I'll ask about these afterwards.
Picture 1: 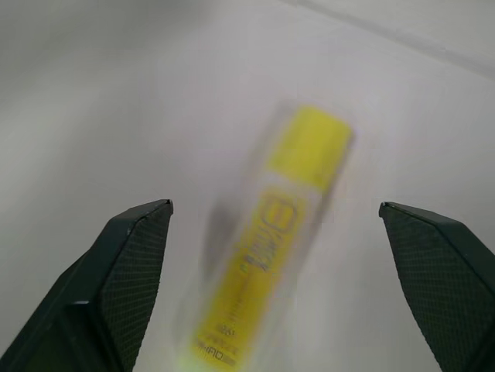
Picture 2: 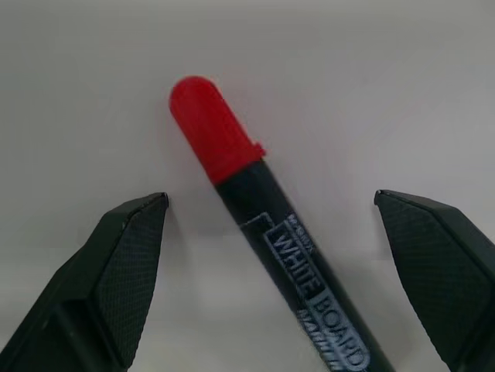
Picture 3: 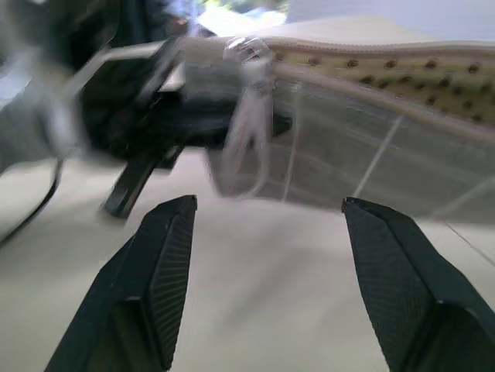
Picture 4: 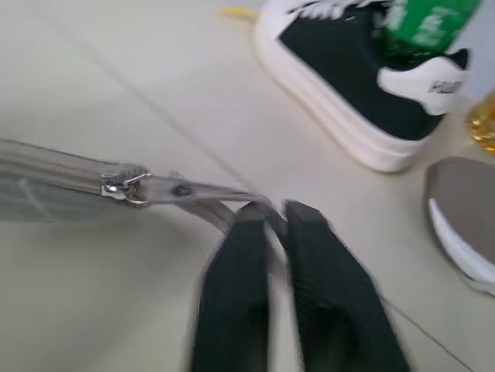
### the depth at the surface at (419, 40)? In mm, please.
I'd say 252 millimeters.

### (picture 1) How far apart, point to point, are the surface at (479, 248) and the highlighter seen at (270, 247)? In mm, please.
Approximately 69 millimeters.

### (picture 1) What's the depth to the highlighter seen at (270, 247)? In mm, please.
121 millimeters, roughly.

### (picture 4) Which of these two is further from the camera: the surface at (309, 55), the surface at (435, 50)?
the surface at (309, 55)

